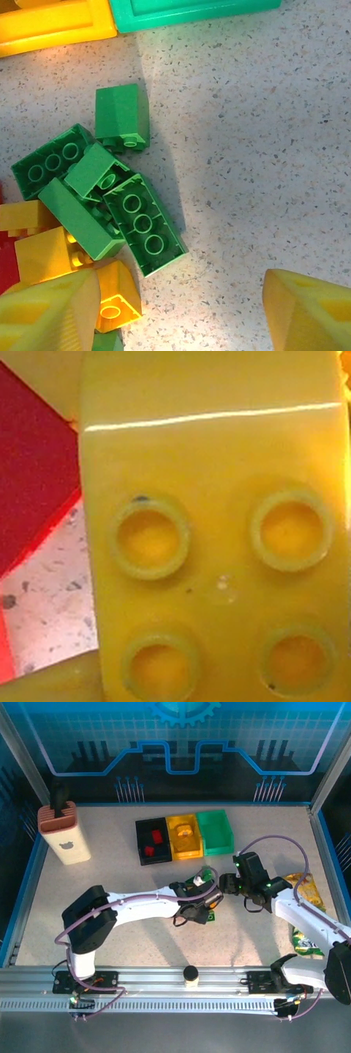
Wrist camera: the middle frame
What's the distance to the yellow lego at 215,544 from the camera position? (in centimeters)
The depth is 7.7 centimeters.

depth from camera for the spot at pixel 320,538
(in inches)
Estimated at 3.0 inches.

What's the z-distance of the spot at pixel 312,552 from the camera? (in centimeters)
Looks like 7.6 centimeters.

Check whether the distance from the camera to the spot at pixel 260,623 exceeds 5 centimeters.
Yep.

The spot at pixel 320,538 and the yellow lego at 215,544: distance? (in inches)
I get 0.5 inches.

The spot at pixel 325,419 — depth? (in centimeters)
Around 7.2 centimeters.

